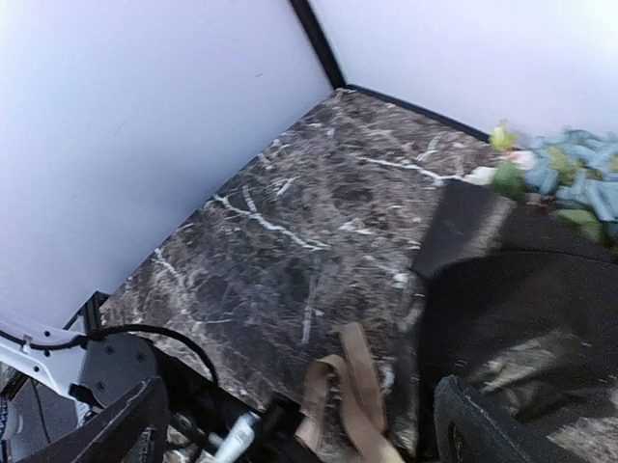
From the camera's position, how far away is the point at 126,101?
498 mm

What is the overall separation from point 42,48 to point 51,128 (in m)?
0.142

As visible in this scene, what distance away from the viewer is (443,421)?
7.8 centimetres

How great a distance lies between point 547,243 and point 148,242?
69.3 centimetres

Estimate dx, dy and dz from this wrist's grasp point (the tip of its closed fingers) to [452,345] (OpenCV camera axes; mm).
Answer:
(119, 37, 137)

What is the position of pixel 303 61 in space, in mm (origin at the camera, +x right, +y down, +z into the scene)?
(8, -365, 644)

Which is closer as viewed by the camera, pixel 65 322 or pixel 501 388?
pixel 501 388

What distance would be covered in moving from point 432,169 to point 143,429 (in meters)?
0.459

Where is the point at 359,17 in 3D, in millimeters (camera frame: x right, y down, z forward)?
(104, -374, 489)

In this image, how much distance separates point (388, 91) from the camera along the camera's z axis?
595 millimetres

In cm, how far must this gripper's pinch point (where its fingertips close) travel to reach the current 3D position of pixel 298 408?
19.4

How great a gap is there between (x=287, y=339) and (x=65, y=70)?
54.6cm

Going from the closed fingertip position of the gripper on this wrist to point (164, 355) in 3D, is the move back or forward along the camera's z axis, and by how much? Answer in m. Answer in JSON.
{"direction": "forward", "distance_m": 0.121}

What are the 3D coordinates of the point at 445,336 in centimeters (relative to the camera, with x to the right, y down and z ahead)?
(11.1, 7.9, 22.8)

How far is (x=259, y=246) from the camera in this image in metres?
0.503

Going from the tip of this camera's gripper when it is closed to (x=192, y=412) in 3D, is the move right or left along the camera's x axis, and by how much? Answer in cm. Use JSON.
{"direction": "left", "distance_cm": 8.7}

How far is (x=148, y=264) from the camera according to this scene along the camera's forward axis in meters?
0.605

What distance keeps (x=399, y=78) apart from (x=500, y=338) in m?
0.485

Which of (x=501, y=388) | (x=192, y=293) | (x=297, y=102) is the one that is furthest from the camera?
(x=297, y=102)

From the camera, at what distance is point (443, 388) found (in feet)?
0.267

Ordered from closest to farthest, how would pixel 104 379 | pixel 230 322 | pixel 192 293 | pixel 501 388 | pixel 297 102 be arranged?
pixel 104 379, pixel 501 388, pixel 230 322, pixel 192 293, pixel 297 102

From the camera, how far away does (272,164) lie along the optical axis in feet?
1.976

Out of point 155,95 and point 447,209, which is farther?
point 155,95

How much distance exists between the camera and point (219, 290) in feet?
1.600

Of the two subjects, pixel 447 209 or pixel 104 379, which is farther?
pixel 447 209

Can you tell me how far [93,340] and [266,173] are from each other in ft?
1.451

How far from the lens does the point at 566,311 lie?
18.5 centimetres
